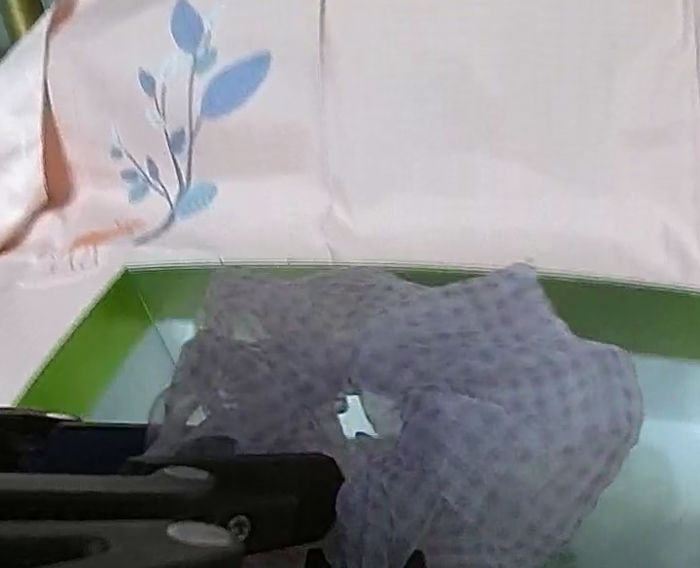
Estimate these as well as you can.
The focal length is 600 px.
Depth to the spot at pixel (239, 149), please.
43.3 cm
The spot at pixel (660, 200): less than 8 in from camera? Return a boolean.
false
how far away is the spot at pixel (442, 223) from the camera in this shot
37.2 cm
